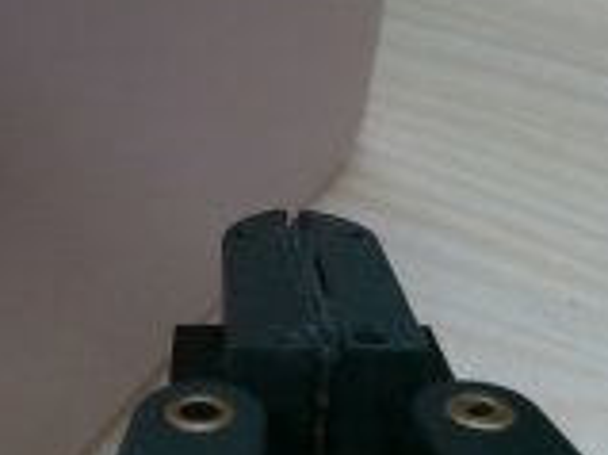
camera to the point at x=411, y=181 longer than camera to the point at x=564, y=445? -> yes
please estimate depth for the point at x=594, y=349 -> 17.8cm
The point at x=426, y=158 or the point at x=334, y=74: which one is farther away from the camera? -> the point at x=426, y=158
